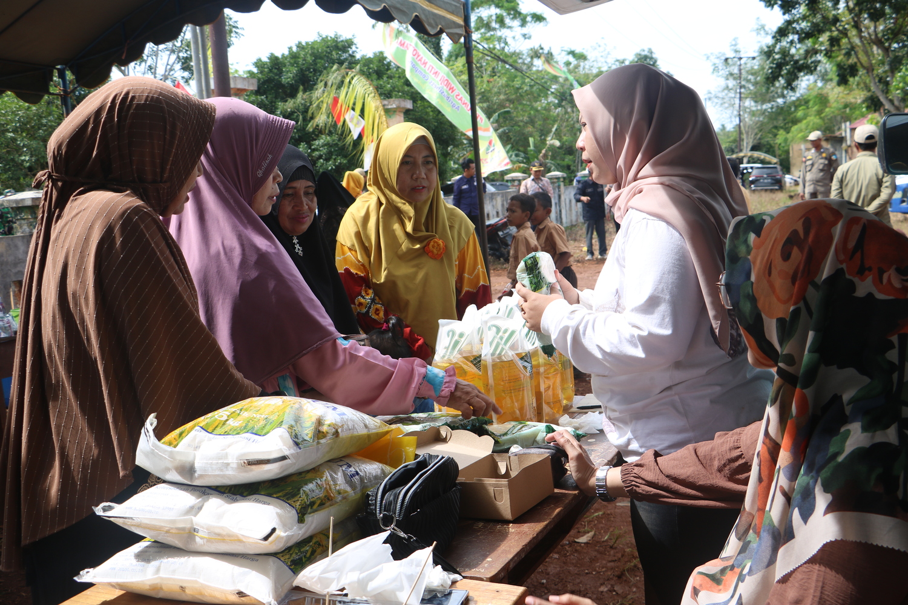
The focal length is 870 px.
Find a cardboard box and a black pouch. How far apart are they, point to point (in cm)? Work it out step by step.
Cardboard box: at (490, 474), depth ≈ 145.0 cm
Black pouch: at (416, 507), depth ≈ 118.5 cm
Difference in the image plane ≈ 11.2 cm
Depth difference = 145.0 - 118.5 = 26.5 cm
Straight-line distance = √(difference in the image plane² + depth difference²) = √(11.2² + 26.5²) = 28.8 cm
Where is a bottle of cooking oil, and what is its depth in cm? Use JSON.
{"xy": [508, 367], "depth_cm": 186.4}
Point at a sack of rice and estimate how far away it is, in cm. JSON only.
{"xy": [250, 508], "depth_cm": 113.0}
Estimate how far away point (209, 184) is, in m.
1.73
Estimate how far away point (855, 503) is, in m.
0.94
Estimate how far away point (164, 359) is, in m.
1.36
